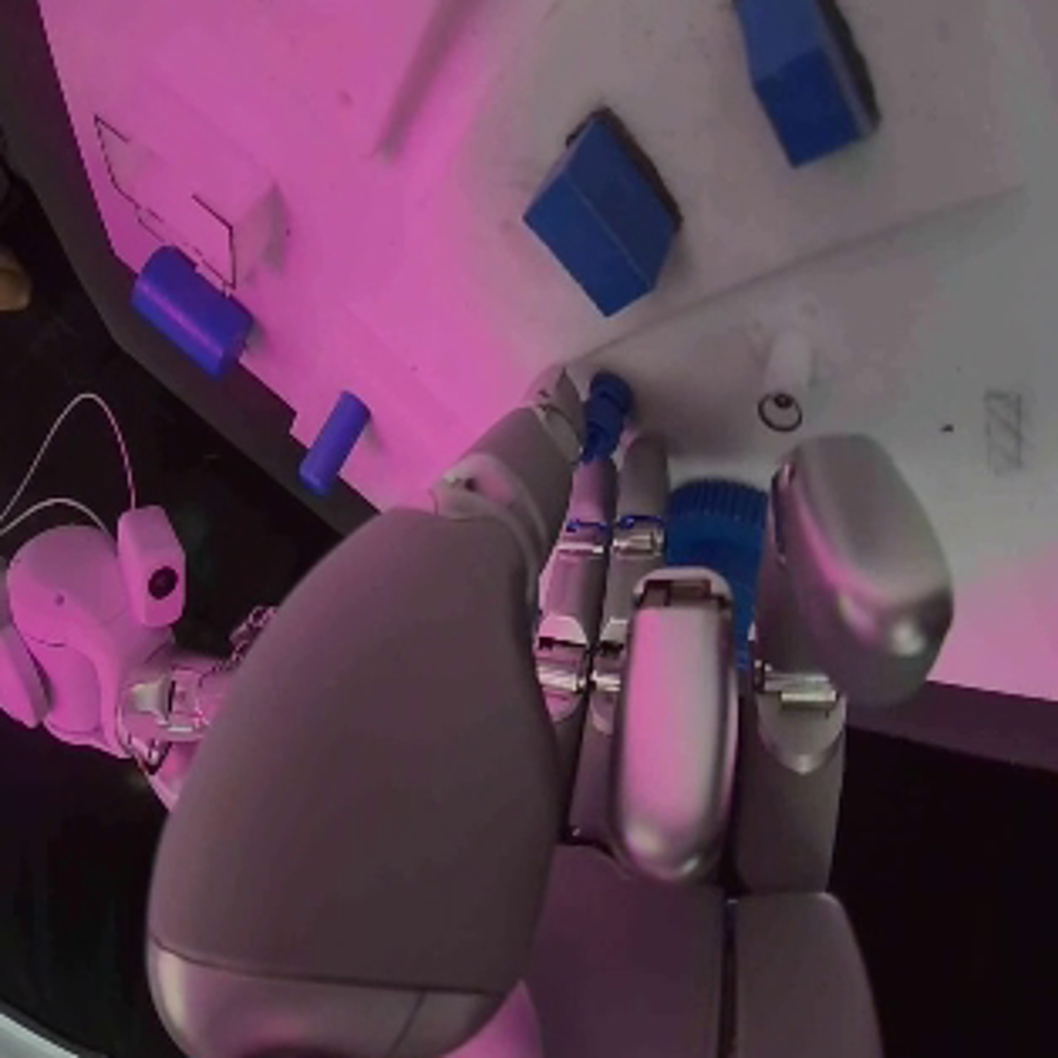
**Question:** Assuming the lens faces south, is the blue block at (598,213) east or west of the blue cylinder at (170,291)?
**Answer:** west

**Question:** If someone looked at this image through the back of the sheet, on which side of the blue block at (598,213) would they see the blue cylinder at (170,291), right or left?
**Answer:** right

